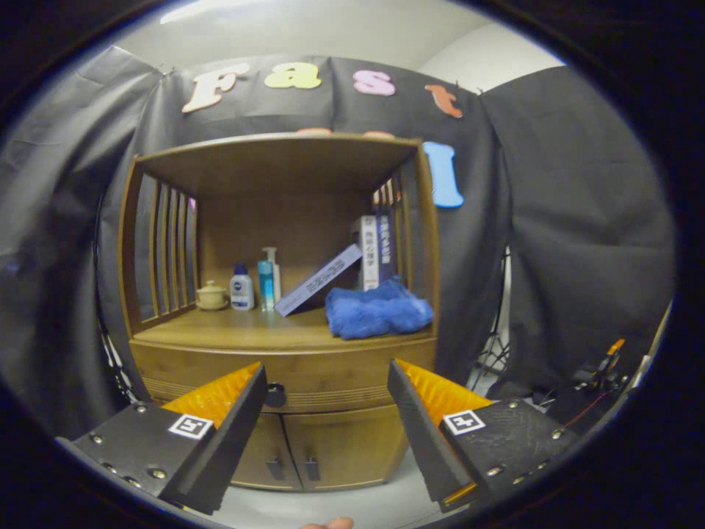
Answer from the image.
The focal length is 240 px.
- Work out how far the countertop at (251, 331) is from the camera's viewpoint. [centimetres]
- Looks like 39.1 centimetres.
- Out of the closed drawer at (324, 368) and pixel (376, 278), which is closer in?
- The closed drawer at (324, 368), it seems.
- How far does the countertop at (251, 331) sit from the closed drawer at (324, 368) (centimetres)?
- Approximately 16.2 centimetres.
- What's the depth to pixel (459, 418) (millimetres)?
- Roughly 66 millimetres from the viewpoint.
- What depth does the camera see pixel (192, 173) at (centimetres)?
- 41.3 centimetres from the camera.
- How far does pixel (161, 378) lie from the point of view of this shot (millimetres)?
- 269 millimetres, roughly.
